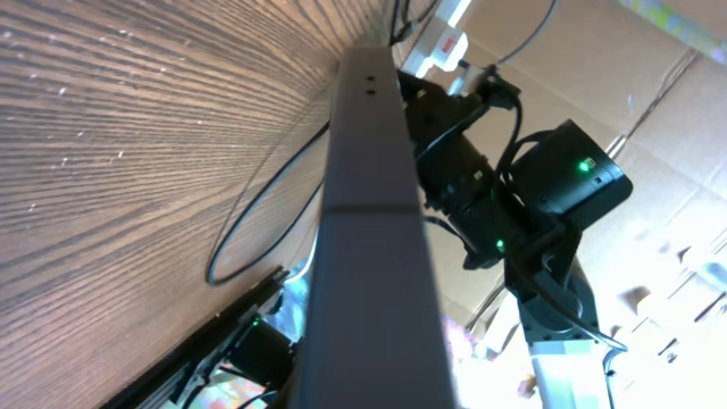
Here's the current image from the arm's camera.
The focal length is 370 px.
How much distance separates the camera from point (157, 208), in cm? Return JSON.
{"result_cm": 19.1}
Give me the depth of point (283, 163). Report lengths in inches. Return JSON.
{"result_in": 12.6}
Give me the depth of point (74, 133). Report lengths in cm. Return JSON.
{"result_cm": 12.3}
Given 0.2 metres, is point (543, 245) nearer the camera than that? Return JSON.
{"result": false}
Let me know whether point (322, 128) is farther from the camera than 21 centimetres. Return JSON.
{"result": true}
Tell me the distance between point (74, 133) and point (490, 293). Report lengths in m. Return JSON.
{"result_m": 0.962}
